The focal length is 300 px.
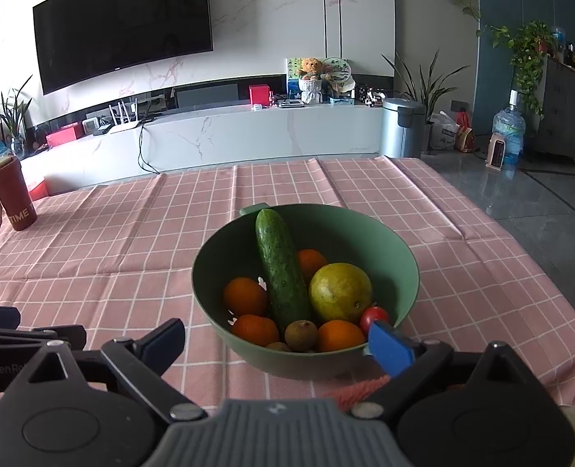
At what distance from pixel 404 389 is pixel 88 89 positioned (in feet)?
7.588

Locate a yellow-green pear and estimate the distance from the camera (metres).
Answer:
(340, 293), 0.264 metres

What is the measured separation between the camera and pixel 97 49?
55.02 inches

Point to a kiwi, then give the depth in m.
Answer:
[301,335], 0.240 m

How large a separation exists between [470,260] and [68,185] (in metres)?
2.214

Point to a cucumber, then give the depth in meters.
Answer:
(281, 271), 0.291 meters

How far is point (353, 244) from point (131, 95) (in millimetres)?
2003

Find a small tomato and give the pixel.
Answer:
(373, 316)

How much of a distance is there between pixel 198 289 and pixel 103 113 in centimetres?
209.6

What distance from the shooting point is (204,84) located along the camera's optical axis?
5.974 ft

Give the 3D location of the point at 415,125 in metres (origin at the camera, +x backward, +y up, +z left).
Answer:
(-1.495, 0.587, -0.689)

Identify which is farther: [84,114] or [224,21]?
[84,114]

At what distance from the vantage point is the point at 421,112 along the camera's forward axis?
57.77 inches

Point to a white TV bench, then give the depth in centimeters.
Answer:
(262, 131), 176.6 centimeters

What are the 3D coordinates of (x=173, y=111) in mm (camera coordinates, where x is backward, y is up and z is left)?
(-1844, 823, 747)

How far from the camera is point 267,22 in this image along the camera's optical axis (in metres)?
1.606

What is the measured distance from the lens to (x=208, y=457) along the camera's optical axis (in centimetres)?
4.1

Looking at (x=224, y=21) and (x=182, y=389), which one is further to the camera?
(x=224, y=21)

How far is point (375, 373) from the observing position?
0.831 feet

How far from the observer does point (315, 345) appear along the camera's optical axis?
0.821 ft

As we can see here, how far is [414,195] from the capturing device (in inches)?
21.44

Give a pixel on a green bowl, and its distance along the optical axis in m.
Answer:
[402,256], 0.281 m

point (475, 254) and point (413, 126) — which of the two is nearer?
point (475, 254)
